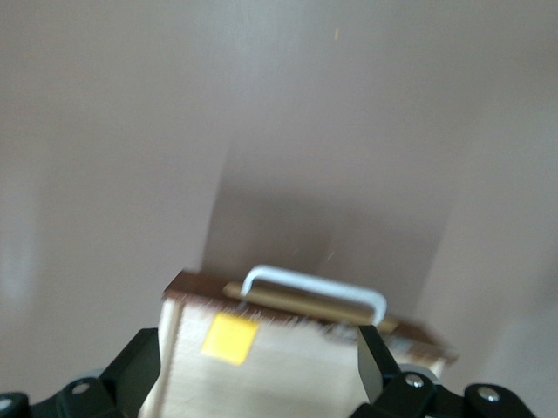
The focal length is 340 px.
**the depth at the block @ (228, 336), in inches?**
14 inches.

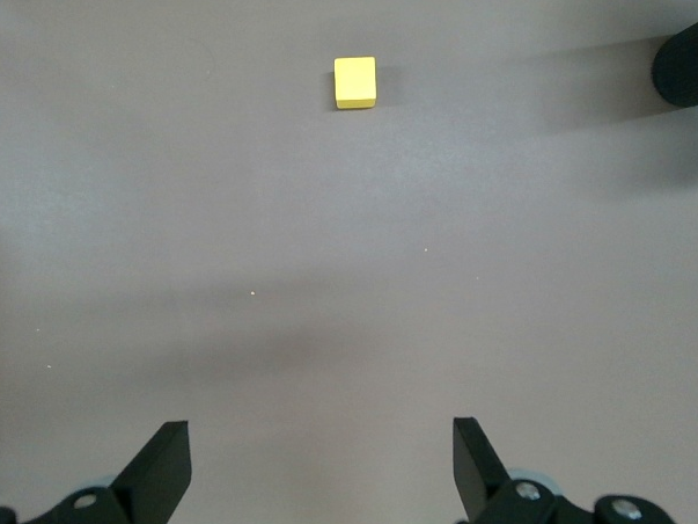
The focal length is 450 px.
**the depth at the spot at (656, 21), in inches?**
22 inches.

